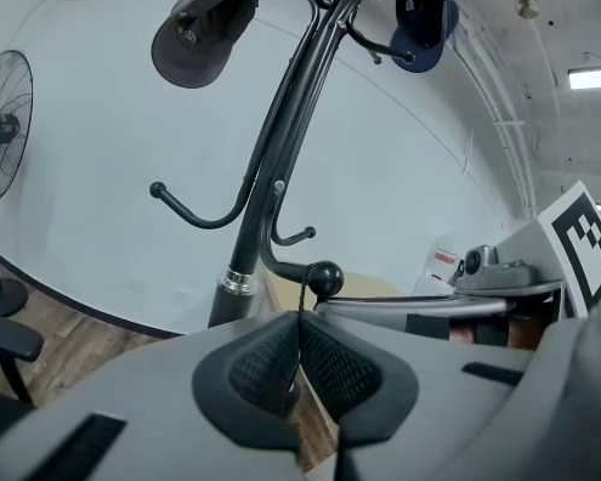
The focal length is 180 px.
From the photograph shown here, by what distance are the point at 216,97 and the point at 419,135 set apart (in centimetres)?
164.6

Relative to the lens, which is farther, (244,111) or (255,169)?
(244,111)

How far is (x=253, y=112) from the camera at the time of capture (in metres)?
0.890

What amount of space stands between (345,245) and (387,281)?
2.150 feet

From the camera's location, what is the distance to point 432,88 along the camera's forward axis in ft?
4.161

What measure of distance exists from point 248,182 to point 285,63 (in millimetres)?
1216

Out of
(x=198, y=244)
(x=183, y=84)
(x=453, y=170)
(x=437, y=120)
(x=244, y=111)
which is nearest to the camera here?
(x=183, y=84)

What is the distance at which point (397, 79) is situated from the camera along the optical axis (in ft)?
3.692

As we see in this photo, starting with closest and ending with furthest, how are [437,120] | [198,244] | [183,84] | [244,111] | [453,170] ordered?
1. [183,84]
2. [244,111]
3. [198,244]
4. [437,120]
5. [453,170]

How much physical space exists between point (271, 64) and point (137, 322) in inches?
75.83

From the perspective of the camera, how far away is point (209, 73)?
209mm

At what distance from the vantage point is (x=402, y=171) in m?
1.363

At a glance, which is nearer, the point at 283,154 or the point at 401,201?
the point at 283,154

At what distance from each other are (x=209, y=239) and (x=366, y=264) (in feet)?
3.849

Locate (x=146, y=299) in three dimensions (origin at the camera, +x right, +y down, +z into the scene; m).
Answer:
(-1.008, 0.408, 0.987)

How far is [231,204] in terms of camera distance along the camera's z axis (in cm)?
100.2

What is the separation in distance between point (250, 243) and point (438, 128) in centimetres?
219.9

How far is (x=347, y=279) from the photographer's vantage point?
1219 millimetres

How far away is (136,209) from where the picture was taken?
0.831 meters

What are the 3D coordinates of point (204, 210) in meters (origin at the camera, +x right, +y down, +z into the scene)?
(-0.542, -0.163, 0.962)

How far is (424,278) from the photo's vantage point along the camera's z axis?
5.770 feet

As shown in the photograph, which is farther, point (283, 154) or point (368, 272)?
point (368, 272)

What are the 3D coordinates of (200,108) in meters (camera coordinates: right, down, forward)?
(-0.548, -0.715, 0.790)
